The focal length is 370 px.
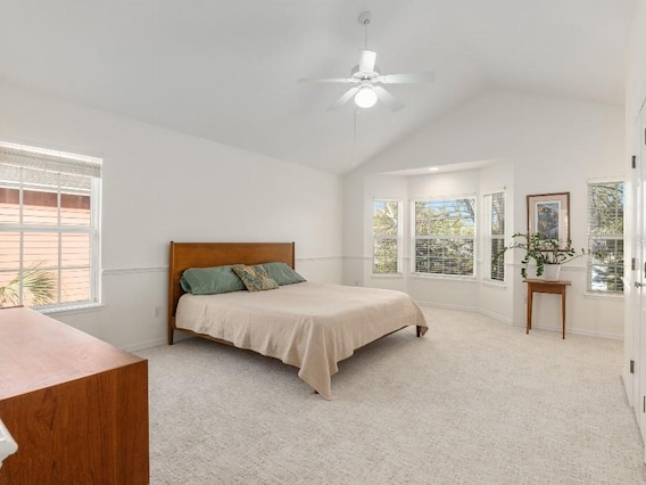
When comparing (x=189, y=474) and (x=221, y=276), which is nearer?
(x=189, y=474)

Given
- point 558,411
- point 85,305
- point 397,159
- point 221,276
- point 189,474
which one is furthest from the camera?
point 397,159

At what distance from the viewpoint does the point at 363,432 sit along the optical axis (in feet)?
7.44

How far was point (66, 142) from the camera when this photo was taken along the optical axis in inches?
136

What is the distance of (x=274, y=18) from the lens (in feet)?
10.3

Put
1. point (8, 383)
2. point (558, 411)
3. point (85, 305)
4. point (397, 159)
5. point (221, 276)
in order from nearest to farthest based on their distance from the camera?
point (8, 383), point (558, 411), point (85, 305), point (221, 276), point (397, 159)

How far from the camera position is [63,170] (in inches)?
138

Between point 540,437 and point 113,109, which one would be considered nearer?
point 540,437

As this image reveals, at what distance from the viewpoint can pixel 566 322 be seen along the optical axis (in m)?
4.58

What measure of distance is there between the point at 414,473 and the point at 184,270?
3.27 meters

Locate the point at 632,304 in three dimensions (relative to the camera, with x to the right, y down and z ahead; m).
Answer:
(2.23, 0.45, 2.58)

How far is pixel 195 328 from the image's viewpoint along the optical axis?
153 inches

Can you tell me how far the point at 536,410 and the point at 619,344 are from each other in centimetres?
244

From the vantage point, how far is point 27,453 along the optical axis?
3.67 feet

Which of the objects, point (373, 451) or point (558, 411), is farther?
point (558, 411)

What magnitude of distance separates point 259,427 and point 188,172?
3091mm

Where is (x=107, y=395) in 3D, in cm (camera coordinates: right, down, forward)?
(-73, 52, 128)

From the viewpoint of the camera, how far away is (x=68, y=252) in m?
3.63

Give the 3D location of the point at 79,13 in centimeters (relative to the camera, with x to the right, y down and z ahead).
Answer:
(-172, -162, 268)

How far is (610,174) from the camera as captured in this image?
4303mm

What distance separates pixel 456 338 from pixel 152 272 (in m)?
3.54

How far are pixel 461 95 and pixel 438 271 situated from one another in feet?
9.51

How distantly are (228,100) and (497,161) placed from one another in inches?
150
